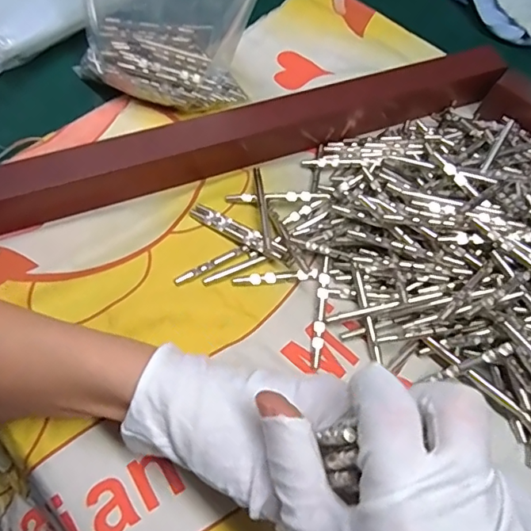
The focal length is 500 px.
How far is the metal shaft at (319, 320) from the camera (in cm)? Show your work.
Edge pixels: (323, 258), (315, 370)
Real span ≈ 6.9 cm
Apparent span = √((323 - 315)² + (370 - 258)²) = 112 px
Depth = focal length · real span / apparent span = 500 · 6.9 / 112 = 30.8 cm
